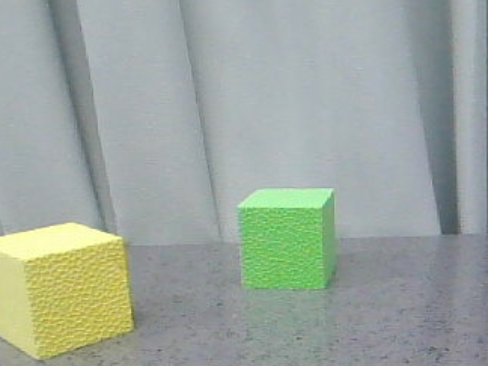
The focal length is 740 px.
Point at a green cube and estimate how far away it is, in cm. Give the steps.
Pixel: (288, 237)
Edges: (286, 189), (286, 288)
Size in the image = 288 − 189 = 99 px
True size ≈ 7.4 cm
Distance from the camera = focal length × true size / size in the image = 740 × 7.4 / 99 = 55.3 cm
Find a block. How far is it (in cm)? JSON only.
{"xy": [57, 280], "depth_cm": 41.8}
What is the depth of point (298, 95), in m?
0.636
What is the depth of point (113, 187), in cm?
63.4
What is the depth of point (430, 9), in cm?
62.5
